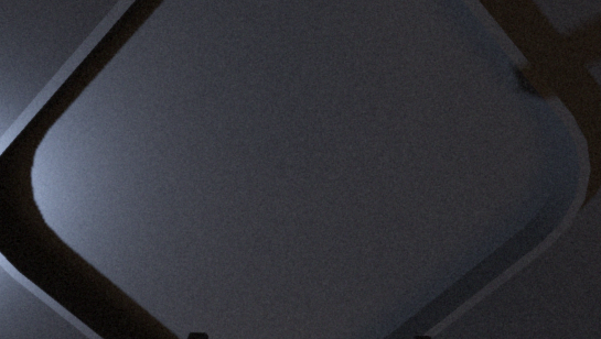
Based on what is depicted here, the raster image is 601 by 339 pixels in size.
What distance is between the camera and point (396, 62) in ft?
0.889

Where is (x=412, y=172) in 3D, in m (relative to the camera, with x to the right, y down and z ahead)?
(0.057, 0.002, 0.286)

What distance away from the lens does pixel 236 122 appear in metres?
0.275

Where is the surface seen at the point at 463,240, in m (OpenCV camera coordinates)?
(0.086, 0.038, 0.297)

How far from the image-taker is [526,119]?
0.922ft

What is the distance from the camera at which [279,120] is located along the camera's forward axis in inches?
10.86

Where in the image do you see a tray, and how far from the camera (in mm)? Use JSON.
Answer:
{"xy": [282, 173], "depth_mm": 283}

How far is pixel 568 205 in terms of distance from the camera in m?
0.274

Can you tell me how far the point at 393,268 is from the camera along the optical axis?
30.0cm

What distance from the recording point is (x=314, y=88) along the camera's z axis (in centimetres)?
27.2

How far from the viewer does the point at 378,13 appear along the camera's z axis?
0.868ft
